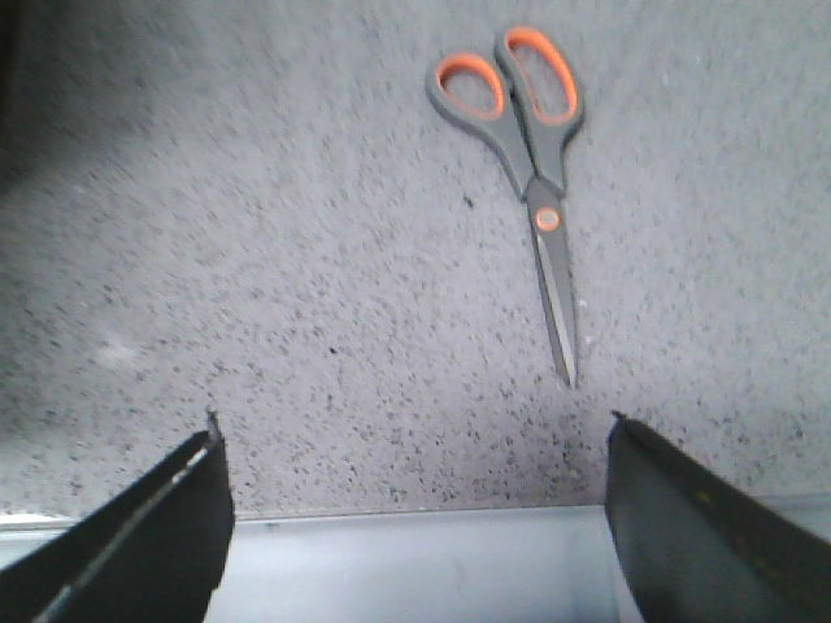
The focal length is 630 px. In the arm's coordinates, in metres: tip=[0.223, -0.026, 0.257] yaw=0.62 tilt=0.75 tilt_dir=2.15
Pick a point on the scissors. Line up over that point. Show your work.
Scissors: at (529, 136)
Where the gripper would land: (413, 520)
Offset right in the image ≈ 0.063 m
Offset up in the image ≈ 0.178 m
Image right, in the arm's axes = (cos(yaw), sin(yaw)) = (cos(0.62), sin(0.62)) = (0.814, 0.581)
Image up, in the arm's axes = (-sin(yaw), cos(yaw)) = (-0.581, 0.814)
Move = offset right × image right + offset up × image up = 0.063 × (0.814, 0.581) + 0.178 × (-0.581, 0.814) = (-0.052, 0.181) m
Target = tip + move = (0.223, -0.026) + (-0.052, 0.181) = (0.171, 0.155) m
Length of the move = √((-0.052)² + 0.181²) = 0.188 m
Lined up before the move (within 0.02 m)? 0.188 ≥ 0.02, so no
